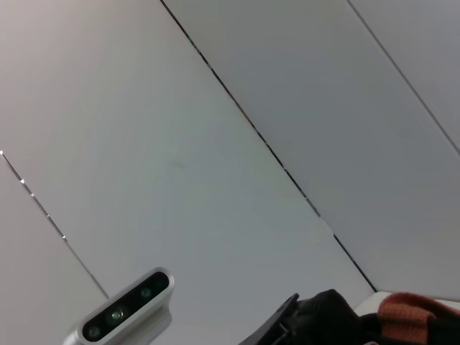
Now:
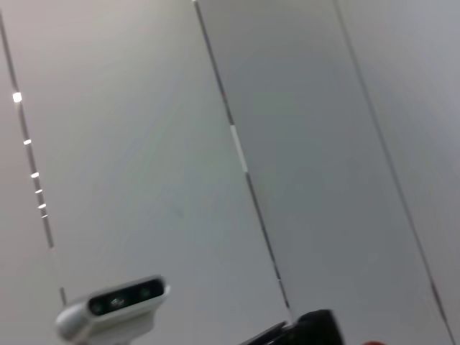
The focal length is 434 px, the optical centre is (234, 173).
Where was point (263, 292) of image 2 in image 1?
[293, 216]
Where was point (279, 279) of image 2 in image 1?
[305, 199]
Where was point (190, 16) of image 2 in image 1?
out of view
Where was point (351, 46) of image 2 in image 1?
out of view
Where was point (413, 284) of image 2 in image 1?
[443, 170]
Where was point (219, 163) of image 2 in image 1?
[204, 103]
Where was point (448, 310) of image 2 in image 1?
out of view
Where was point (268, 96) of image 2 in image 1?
[227, 13]
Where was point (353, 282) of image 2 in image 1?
[379, 182]
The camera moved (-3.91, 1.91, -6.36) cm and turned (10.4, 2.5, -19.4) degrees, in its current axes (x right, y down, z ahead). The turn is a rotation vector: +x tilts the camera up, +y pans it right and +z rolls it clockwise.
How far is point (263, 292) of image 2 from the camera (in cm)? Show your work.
Match in image 1: (293, 216)
Lens distortion: small
Without the rotation = (293, 216) rotated by (-10.4, -2.5, 19.4) degrees = (244, 311)
Shift in x = 244 - 263 = -19 px
Pixels from centre = 244 - 234 = 10 px
Depth = (focal length × move right - pixels from centre × move ahead) / shift = (434 × (-3.91) - 10 × (-6.36)) / (-19) = (-1696.94 - (-63.6)) / (-19) = -1633.34 / (-19) = 86.0 cm
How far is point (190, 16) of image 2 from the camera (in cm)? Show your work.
Match in image 1: out of view, so can't triangulate
Depth ≈ 97.4 cm
